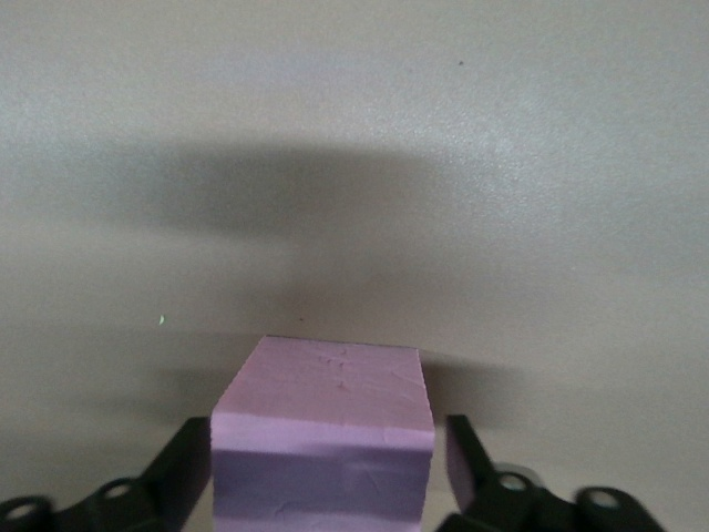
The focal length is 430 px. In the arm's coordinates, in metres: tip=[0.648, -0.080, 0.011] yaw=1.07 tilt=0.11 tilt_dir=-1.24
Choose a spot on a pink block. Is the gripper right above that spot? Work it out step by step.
Pink block: at (324, 423)
Going straight down, the gripper lands at: (328, 423)
Error right in the image ~ 0.004 m
Error up in the image ~ 0.025 m
Image right, in the arm's axes = (cos(yaw), sin(yaw)) = (cos(1.07), sin(1.07)) = (0.480, 0.877)
Image up, in the arm's axes = (-sin(yaw), cos(yaw)) = (-0.877, 0.480)
Move = error right * image right + error up * image up = 0.004 * (0.480, 0.877) + 0.025 * (-0.877, 0.480) = (-0.020, 0.016) m
Target = tip + move = (0.648, -0.080) + (-0.020, 0.016) = (0.628, -0.064) m
Length of the move = sqrt((-0.020)**2 + 0.016**2) = 0.026 m
Lined up (within 0.02 m)? 0.026 >= 0.02, so no
